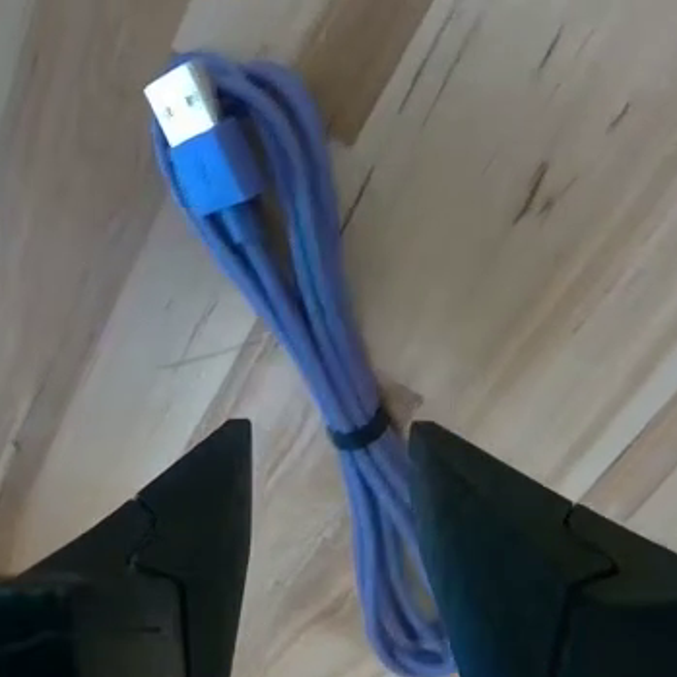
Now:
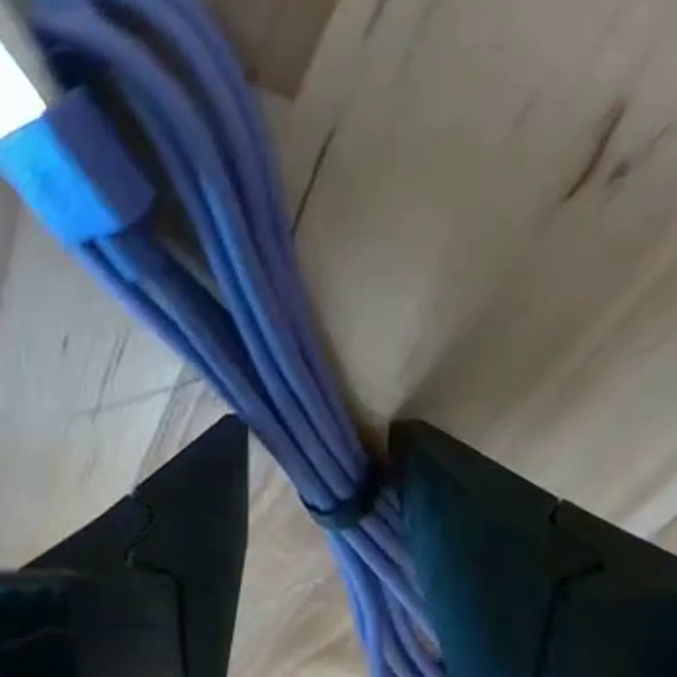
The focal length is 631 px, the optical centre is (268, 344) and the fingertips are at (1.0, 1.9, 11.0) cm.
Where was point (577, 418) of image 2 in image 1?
[526, 383]
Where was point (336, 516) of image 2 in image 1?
[351, 439]
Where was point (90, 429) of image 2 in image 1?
[171, 379]
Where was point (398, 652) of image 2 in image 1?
[395, 612]
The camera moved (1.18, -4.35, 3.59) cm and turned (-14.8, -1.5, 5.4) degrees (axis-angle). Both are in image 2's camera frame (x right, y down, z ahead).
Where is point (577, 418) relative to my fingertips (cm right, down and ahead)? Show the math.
Same point in image 1: (526, 383)
Lens distortion: small
Without the rotation = (526, 383) rotated by (14.8, 1.5, -5.4) degrees = (546, 192)
Parallax in y = 192 - 418 = -226 px
Pixels from centre = 192 - 344 = -152 px
Depth = (focal length · move down - pixels from centre · move ahead) / parallax = (631 · (-4.35) - (-152) · 3.59) / (-226) = (-2744.85 - (-545.68)) / (-226) = -2199.17 / (-226) = 9.7 cm
Right of the camera = (x - centre x) · depth / focal length = (577 - 268) · 9.7 / 631 = 4.8 cm
Down from the camera = (y - centre y) · depth / focal length = (418 - 344) · 9.7 / 631 = 1.1 cm
Offset = (right, down, depth) - fingertips = (4.8, 1.1, 9.7) - (1.0, 1.9, 11.0) = (3.8, -0.8, -1.3) cm
Is that point where the fingertips would close? maybe
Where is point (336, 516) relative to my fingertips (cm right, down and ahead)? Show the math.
Same point in image 1: (351, 439)
Lens distortion: small
Without the rotation = (351, 439) rotated by (14.8, 1.5, -5.4) degrees = (368, 266)
Parallax in y = 266 - 516 = -250 px
Pixels from centre = 266 - 344 = -78 px
Depth = (focal length · move down - pixels from centre · move ahead) / parallax = (631 · (-4.35) - (-78) · 3.59) / (-250) = (-2744.85 - (-280.02)) / (-250) = -2464.83 / (-250) = 9.9 cm
Right of the camera = (x - centre x) · depth / focal length = (336 - 268) · 9.9 / 631 = 1.1 cm
Down from the camera = (y - centre y) · depth / focal length = (516 - 344) · 9.9 / 631 = 2.7 cm
Offset = (right, down, depth) - fingertips = (1.1, 2.7, 9.9) - (1.0, 1.9, 11.0) = (0.1, 0.8, -1.1) cm
Is that point where the fingertips would close? yes
